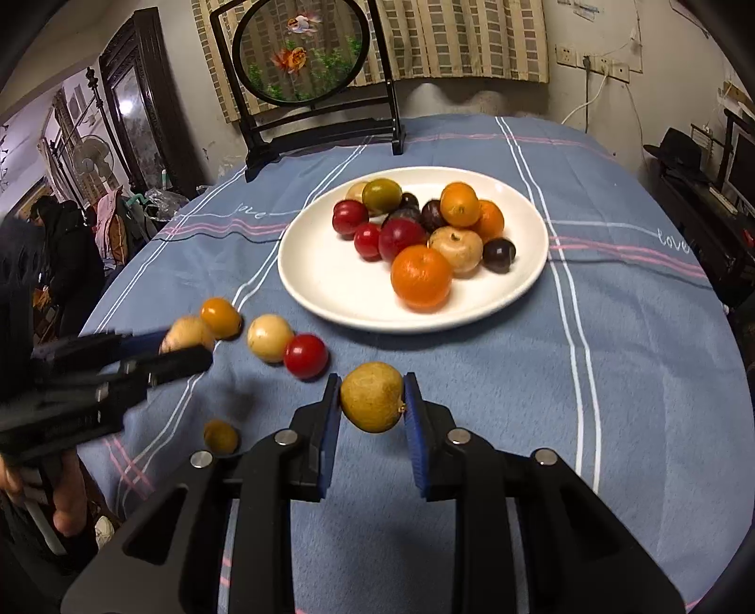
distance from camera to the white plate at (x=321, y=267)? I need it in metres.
0.280 m
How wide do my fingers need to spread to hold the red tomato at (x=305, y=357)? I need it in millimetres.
30 mm
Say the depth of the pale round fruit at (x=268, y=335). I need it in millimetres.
204 mm
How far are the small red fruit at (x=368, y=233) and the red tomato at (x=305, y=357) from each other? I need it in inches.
5.0 in
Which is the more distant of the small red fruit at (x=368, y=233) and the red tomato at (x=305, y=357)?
The small red fruit
